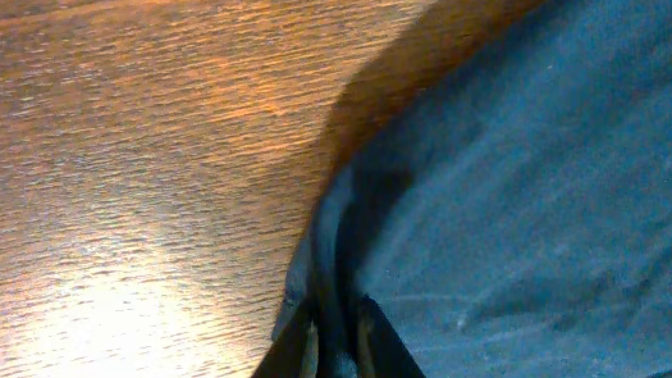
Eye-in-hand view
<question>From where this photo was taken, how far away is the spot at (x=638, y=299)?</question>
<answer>0.114 m</answer>
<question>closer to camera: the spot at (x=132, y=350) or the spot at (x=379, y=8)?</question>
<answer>the spot at (x=379, y=8)</answer>
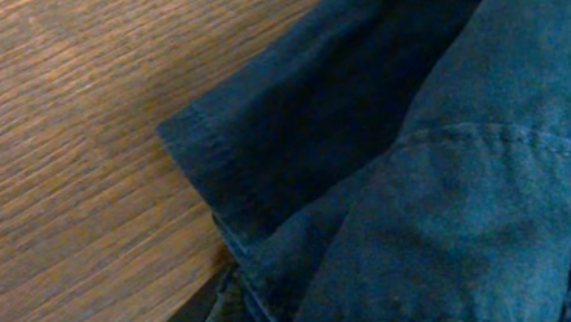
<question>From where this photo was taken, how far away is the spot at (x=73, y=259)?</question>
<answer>0.129 m</answer>
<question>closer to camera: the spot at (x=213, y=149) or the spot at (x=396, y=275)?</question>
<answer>the spot at (x=396, y=275)</answer>
